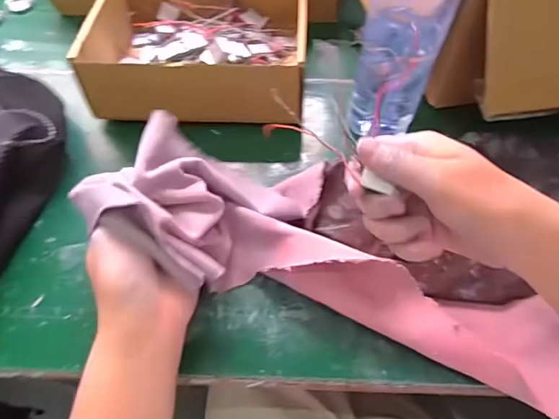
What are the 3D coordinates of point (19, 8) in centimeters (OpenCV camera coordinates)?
(-32.9, -25.7, 57.1)

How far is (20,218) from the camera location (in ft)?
1.296

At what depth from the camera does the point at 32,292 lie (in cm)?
37.8

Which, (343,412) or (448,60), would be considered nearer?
(448,60)

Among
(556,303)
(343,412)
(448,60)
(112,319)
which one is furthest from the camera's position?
(343,412)

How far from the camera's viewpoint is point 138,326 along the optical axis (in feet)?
0.936

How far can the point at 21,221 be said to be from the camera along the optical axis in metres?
0.395

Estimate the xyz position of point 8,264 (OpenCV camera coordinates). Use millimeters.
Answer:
(-224, 45, 385)

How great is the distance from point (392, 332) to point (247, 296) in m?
0.118

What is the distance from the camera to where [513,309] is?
0.347 metres

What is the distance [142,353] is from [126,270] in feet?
0.176

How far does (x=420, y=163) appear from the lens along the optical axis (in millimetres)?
237

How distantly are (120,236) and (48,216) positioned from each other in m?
0.152

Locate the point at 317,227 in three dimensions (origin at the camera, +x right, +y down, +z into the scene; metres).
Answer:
(0.034, 0.015, 0.389)

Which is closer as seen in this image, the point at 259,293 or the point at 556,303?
the point at 556,303

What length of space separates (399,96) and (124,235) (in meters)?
0.245

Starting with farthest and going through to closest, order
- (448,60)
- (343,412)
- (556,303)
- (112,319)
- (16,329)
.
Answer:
(343,412) → (448,60) → (16,329) → (112,319) → (556,303)

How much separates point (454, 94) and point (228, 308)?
0.294 metres

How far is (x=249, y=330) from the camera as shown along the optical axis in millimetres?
359

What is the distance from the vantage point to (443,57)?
0.408m

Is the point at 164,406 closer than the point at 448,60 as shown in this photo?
Yes

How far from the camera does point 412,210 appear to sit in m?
0.263

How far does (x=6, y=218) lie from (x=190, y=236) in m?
0.176
